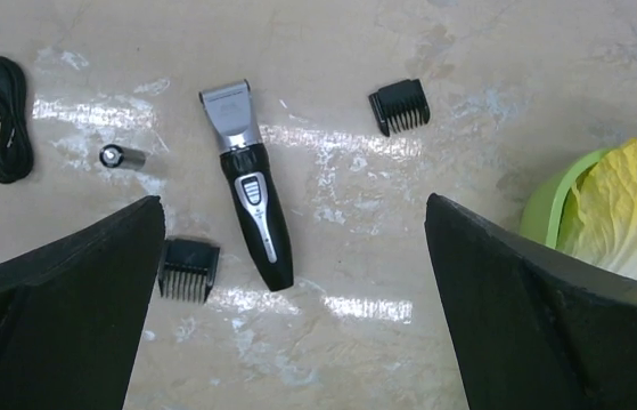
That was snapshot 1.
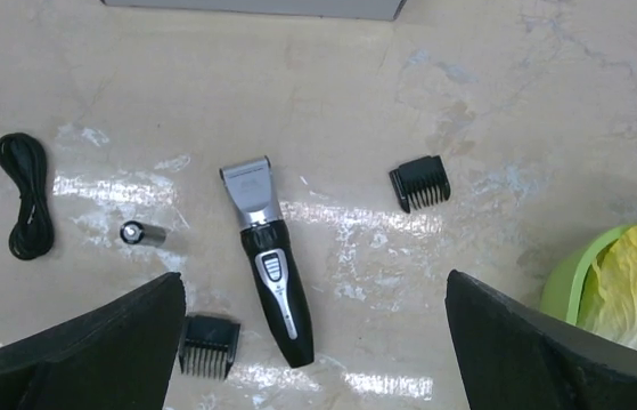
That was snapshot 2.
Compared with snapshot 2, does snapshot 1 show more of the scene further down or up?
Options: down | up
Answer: down
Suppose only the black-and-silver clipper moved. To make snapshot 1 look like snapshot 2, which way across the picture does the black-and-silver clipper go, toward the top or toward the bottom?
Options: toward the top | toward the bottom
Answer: toward the bottom
